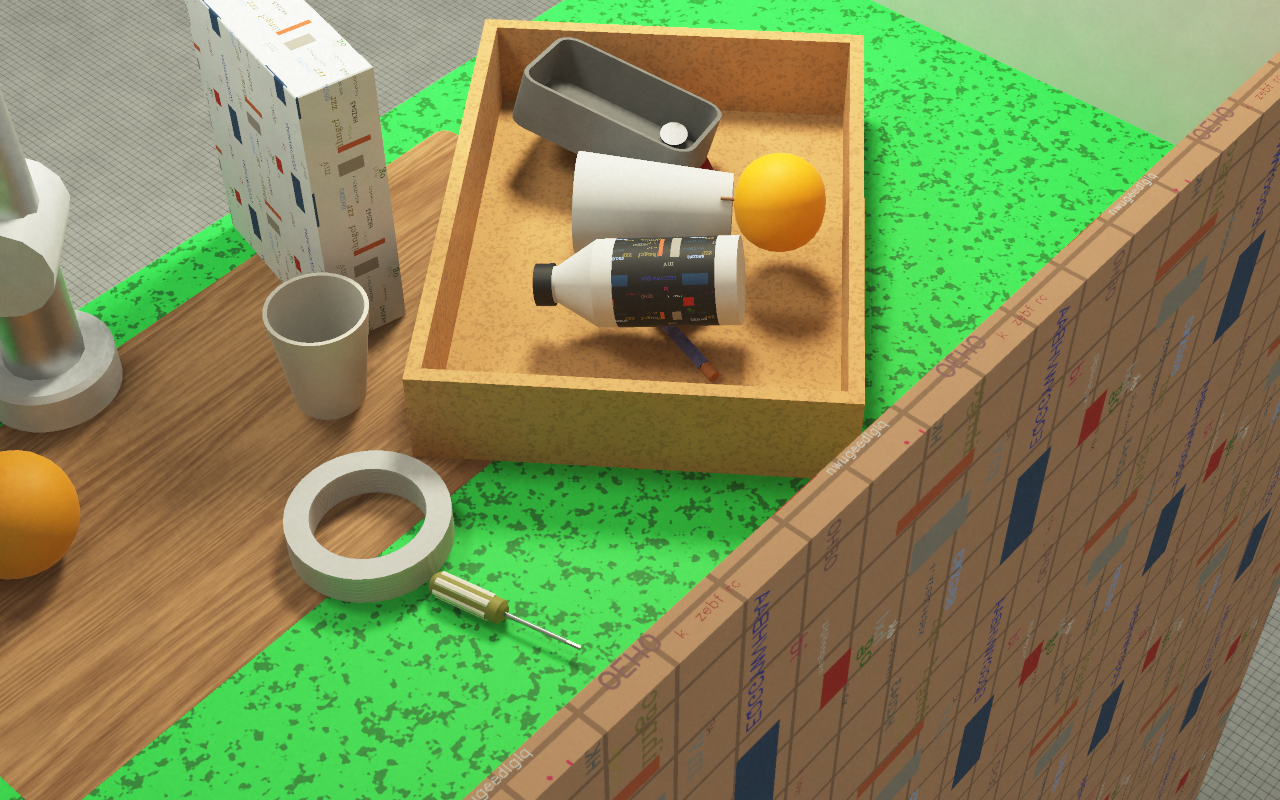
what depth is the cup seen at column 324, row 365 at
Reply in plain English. 1.26 metres from the camera.
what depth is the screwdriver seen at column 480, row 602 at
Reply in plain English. Depth: 1.18 metres.
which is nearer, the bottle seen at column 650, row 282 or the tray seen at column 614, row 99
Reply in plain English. Going with the bottle.
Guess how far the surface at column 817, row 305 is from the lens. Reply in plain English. Roughly 1.38 metres from the viewpoint.
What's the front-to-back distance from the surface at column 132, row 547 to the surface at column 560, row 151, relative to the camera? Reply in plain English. By about 0.27 metres.
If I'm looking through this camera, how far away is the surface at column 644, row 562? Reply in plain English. It's 1.22 metres away.
